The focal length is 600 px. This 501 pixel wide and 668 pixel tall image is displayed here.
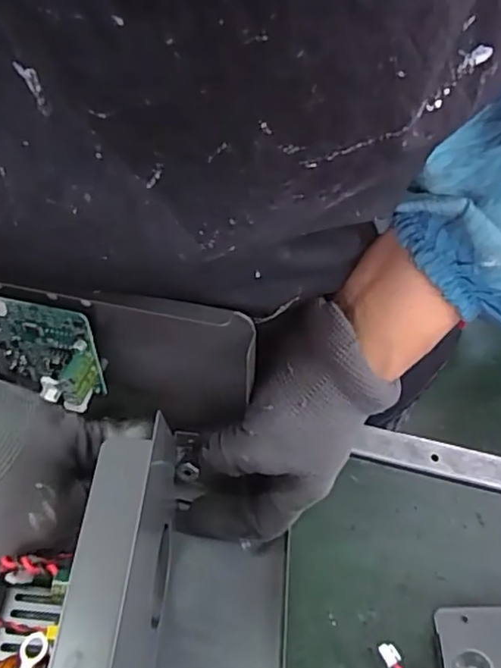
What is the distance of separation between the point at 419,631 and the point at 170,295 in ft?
0.761

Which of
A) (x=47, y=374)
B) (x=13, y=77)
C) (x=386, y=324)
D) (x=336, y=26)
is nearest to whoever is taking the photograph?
(x=336, y=26)

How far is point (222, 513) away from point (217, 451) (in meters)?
0.047

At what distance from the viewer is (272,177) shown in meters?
0.114

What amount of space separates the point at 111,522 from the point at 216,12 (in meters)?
0.182

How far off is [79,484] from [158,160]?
23.0 centimetres

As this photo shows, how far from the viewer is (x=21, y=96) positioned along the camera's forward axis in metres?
0.136

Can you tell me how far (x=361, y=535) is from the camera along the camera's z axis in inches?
14.43

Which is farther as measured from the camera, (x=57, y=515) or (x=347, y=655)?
(x=347, y=655)

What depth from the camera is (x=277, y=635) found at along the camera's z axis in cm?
33.3

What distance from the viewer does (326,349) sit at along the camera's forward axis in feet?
0.885

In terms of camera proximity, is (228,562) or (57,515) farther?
(228,562)

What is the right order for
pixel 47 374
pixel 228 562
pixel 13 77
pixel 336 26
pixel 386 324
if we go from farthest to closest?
pixel 228 562 > pixel 47 374 > pixel 386 324 > pixel 13 77 > pixel 336 26

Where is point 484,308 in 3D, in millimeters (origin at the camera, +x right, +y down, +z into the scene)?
(100, -12, 259)

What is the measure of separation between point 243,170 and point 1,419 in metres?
0.214

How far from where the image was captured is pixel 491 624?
33.8cm

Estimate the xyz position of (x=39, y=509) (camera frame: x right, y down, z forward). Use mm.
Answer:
(-96, 79, 281)

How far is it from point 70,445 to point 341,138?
236 mm

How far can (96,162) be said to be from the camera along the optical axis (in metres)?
0.143

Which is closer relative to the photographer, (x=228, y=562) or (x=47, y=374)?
(x=47, y=374)

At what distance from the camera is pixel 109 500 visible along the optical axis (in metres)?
0.223

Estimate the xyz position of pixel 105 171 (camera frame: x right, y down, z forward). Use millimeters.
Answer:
(-35, -40, 144)

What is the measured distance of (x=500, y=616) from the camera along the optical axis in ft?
1.119
